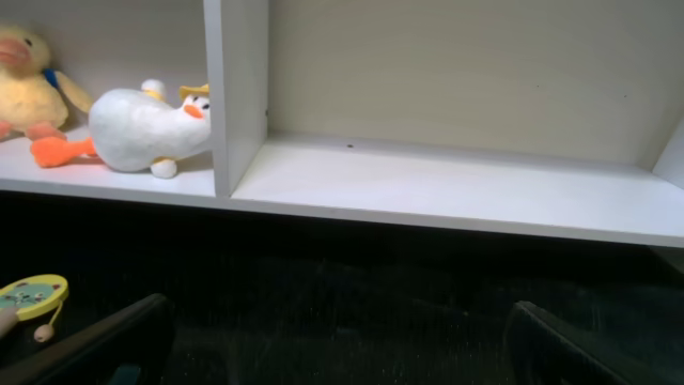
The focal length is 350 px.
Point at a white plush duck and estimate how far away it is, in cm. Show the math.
Location: (148, 134)
Edge pixels: (118, 171), (125, 89)
Apparent span = sqrt((125 - 118)^2 + (171 - 89)^2) = 82 px
True span: about 7.4 cm
Depth = focal length * true span / apparent span = 350 * 7.4 / 82 = 31.6 cm
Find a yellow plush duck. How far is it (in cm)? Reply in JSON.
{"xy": [34, 112], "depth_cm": 36.1}
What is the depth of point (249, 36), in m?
0.326
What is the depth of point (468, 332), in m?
0.315
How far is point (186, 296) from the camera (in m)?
0.322
